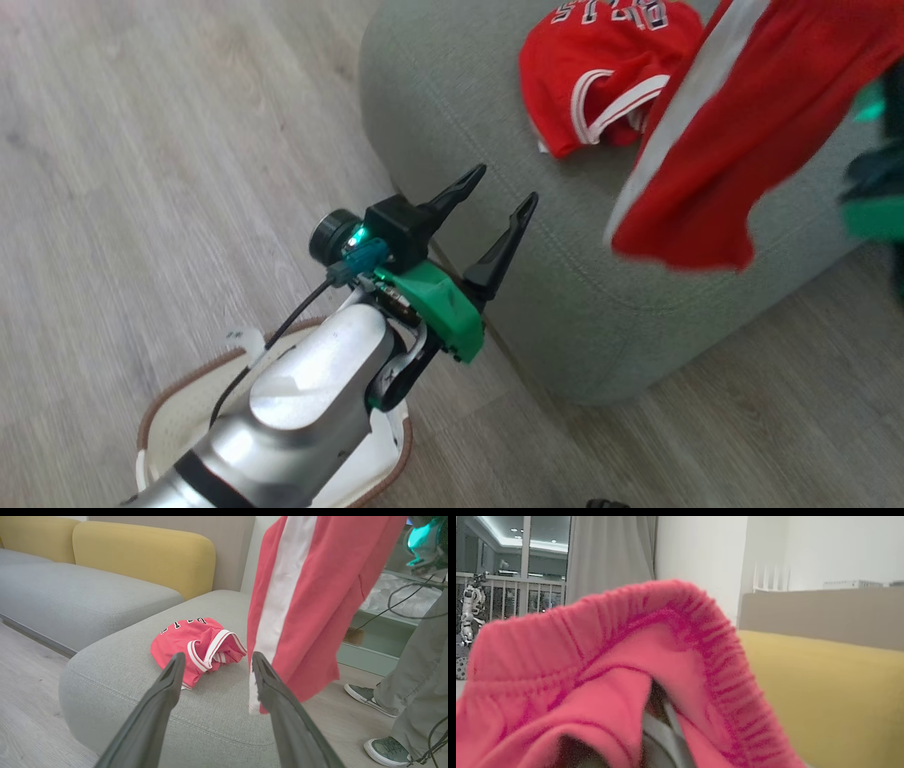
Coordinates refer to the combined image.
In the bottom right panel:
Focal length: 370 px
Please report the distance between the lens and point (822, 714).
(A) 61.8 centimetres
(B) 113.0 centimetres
(B) 113.0 centimetres
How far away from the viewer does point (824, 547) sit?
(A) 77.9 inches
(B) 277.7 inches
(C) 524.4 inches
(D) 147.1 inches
(A) 77.9 inches
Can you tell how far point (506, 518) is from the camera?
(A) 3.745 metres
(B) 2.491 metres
(A) 3.745 metres
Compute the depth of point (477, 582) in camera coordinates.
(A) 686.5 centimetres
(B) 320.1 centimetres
(B) 320.1 centimetres
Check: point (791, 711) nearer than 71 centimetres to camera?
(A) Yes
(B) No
(B) No
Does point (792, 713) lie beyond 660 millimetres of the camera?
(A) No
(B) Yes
(B) Yes
